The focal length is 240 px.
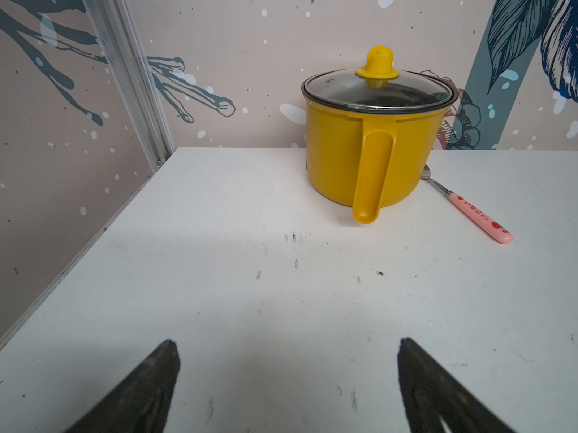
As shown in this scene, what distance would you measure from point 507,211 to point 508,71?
9.31 inches

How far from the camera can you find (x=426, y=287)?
0.233 metres

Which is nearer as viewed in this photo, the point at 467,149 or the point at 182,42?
the point at 182,42

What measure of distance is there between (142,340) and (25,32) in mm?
343

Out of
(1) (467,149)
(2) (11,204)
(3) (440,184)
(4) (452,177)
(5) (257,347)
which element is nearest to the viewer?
(5) (257,347)

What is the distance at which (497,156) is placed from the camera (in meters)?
0.408

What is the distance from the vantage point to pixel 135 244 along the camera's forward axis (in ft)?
0.923

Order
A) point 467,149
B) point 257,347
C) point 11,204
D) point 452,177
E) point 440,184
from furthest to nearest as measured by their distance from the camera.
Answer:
point 467,149 → point 452,177 → point 440,184 → point 11,204 → point 257,347

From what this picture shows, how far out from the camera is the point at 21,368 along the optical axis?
18.8 centimetres

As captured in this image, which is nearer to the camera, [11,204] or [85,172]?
[11,204]

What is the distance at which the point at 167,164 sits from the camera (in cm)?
41.7

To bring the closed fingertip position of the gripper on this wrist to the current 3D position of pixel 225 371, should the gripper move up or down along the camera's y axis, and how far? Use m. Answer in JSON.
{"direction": "down", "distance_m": 0.060}

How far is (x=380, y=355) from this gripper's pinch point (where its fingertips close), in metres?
0.130

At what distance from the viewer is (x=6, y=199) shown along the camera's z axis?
253mm

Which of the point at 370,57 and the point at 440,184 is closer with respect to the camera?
the point at 370,57

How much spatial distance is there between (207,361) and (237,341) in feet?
0.082

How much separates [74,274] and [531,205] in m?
0.542

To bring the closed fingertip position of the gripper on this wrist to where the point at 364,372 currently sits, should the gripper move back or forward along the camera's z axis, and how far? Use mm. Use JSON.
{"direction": "forward", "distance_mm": 87}

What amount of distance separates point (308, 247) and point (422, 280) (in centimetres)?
11.5

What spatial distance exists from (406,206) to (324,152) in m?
0.129

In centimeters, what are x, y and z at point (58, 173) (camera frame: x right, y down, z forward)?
(-29.5, -5.1, 30.5)

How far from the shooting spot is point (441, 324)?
0.207 meters

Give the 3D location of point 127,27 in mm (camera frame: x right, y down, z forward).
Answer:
(-249, -273, 366)

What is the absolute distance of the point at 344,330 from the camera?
0.205 m

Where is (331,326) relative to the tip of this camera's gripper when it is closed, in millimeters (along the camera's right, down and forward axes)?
(37, 38, 111)

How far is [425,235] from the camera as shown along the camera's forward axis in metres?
0.281

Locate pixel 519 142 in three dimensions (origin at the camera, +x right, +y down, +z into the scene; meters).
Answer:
(0.417, -0.126, 0.444)
